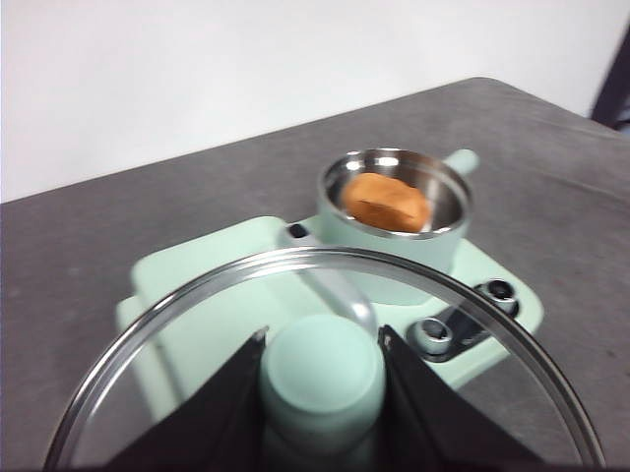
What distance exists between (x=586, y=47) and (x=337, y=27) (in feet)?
2.993

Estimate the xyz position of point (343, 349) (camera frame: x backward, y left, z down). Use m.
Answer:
(-0.109, -0.005, 0.028)

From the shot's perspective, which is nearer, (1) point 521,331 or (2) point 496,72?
(1) point 521,331

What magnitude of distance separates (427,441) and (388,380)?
23mm

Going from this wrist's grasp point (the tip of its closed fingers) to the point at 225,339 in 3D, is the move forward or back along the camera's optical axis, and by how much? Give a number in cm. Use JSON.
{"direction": "forward", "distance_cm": 5.5}

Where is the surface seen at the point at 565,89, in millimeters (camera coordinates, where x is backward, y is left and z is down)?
(-1367, -739, -447)

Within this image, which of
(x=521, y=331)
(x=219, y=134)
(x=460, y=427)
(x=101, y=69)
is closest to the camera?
(x=460, y=427)

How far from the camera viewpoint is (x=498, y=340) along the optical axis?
16.5 cm

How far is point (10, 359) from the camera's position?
451mm

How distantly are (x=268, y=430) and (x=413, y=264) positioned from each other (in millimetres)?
110

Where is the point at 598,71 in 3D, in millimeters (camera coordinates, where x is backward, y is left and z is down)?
(-1420, -876, -525)

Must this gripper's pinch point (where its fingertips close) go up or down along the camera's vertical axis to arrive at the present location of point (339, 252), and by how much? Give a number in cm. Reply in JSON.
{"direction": "up", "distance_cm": 2.3}

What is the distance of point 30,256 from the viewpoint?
1.847ft

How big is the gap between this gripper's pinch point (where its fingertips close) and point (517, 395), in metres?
0.074

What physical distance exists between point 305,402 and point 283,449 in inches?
0.45

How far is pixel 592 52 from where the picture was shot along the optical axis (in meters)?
1.333

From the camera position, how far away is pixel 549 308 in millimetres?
530

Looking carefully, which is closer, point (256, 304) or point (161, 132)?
point (256, 304)

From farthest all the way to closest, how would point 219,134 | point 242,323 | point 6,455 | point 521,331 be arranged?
point 219,134
point 6,455
point 242,323
point 521,331

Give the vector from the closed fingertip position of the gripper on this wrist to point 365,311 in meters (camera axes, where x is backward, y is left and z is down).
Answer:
(-0.071, -0.018, 0.003)

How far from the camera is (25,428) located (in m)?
0.399

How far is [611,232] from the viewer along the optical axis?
0.643m

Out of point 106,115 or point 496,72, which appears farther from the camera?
point 496,72

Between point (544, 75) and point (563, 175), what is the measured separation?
647mm

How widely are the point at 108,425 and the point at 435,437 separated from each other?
115mm

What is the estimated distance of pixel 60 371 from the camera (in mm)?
443

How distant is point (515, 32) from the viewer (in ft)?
3.542
